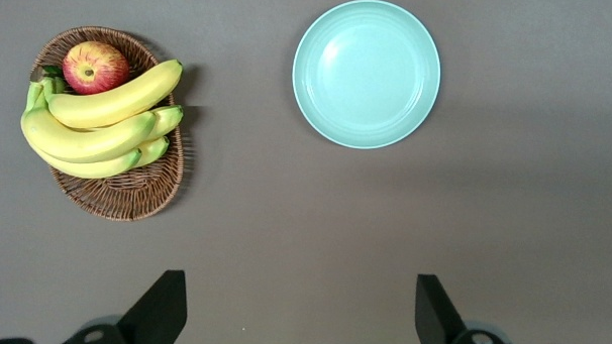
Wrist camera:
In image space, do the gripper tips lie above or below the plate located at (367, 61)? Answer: below
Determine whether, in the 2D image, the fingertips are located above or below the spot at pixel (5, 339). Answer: above
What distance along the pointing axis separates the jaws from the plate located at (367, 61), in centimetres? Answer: 39.3 centimetres
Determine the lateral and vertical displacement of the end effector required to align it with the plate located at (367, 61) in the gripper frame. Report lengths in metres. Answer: right 0.066 metres, up 0.150 metres
